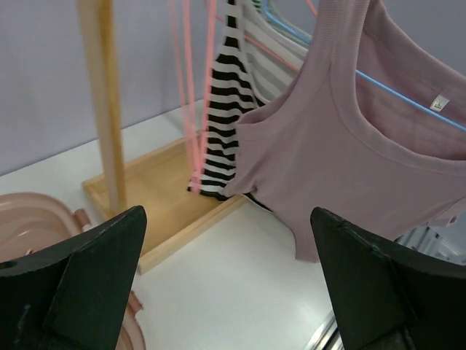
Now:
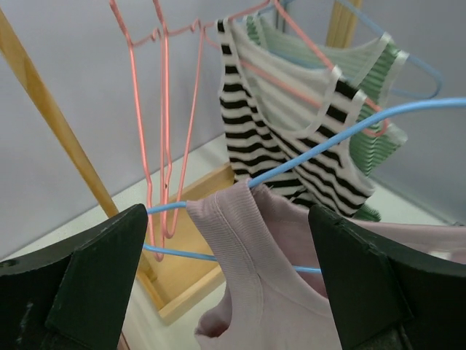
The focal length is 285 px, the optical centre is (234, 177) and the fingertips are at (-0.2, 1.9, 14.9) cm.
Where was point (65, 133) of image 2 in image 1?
[114, 64]
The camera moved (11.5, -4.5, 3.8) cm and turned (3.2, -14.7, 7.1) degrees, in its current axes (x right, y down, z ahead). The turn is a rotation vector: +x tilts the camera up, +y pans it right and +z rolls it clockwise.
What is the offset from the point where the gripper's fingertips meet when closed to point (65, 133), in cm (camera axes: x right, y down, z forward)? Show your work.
Match in image 1: (114, 64)
Lens distortion: small
Corrected for the turn = (114, 64) rotated by (-3.2, 14.7, -7.1) degrees = (184, 99)
Disparity in x = 184 - 65 = 119 px
Pixels from centre = 184 - 234 = -50 px
Depth = (focal length * move right - pixels from centre * move ahead) / disparity = (285 * 11.5 - (-50) * 3.8) / 119 = (3277.5 - (-190)) / 119 = 3467.5 / 119 = 29.1 cm
Right of the camera ≈ -17.4 cm
Down from the camera ≈ -4.6 cm
From the fingertips = (right, down, depth) - fingertips = (-17.4, -4.6, 29.1) - (-0.2, 1.9, 14.9) = (-17.2, -6.5, 14.2) cm
Would closing now pinch that exact spot? no
